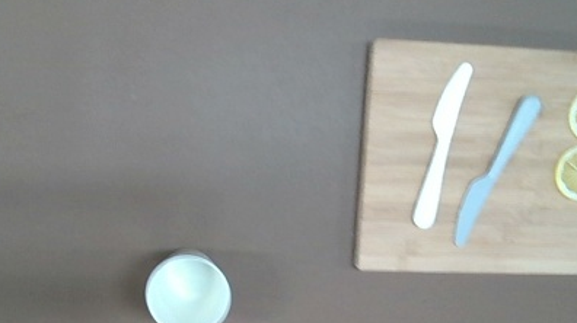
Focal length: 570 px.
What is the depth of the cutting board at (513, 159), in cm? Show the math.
Physical size ≈ 24.0 cm
Opposite edges: (506, 272), (521, 48)
Size in the image = sqrt((521 - 506)^2 + (272 - 48)^2) = 225 px
Distance from the camera = focal length * physical size / size in the image = 570 * 24.0 / 225 = 60.8 cm
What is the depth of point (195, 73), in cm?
56.6
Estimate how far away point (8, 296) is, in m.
0.587
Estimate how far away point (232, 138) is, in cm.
58.1
